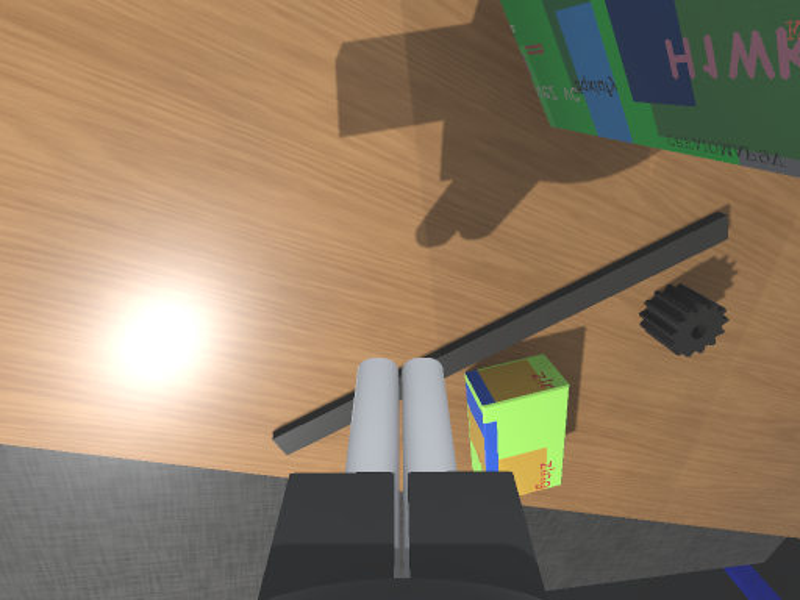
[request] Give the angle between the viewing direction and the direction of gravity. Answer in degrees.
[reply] 30°
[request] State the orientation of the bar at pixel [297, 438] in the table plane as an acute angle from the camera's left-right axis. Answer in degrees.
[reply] 25°
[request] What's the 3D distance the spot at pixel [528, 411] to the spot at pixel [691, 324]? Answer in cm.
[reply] 8 cm
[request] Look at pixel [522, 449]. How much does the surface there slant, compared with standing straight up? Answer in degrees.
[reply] 90°
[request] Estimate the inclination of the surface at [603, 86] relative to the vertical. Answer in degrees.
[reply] 0°
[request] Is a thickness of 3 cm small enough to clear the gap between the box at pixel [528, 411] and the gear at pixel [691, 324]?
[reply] yes
